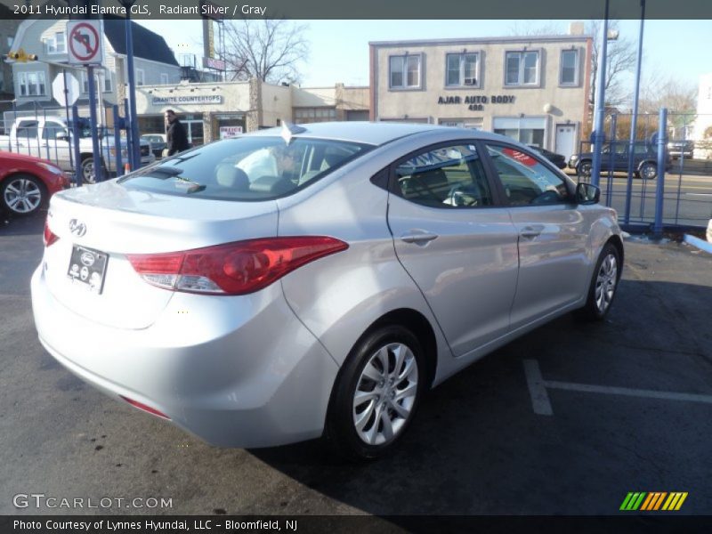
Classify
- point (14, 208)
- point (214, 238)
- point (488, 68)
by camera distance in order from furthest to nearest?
point (488, 68), point (14, 208), point (214, 238)

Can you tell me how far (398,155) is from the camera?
11.1 feet

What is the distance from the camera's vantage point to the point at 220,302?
253 centimetres

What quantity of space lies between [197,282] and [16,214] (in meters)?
8.66

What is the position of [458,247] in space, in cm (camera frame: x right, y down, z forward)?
(56, -10, 348)

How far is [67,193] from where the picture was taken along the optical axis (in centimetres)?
345

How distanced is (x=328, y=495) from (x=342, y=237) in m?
1.19

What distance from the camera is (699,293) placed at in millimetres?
6578

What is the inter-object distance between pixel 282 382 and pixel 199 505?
2.43 ft

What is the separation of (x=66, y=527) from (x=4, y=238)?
23.4 ft

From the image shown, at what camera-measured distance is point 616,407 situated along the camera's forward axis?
387cm

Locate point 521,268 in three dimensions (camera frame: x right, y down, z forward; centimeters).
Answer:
(104, 1, 403)

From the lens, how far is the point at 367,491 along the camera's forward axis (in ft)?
9.77

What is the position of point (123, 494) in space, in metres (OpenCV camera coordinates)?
(-1.06, 1.04, 2.93)

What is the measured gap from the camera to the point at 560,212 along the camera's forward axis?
4516 mm

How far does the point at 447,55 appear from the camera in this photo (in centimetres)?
3697

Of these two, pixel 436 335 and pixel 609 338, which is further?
pixel 609 338

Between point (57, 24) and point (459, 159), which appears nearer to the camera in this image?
point (459, 159)

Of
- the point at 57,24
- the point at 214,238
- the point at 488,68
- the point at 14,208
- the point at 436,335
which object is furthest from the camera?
the point at 57,24

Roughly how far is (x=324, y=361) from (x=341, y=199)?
766mm

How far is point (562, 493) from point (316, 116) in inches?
1751

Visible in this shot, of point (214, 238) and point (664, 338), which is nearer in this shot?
point (214, 238)

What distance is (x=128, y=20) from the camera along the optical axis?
10.9 metres
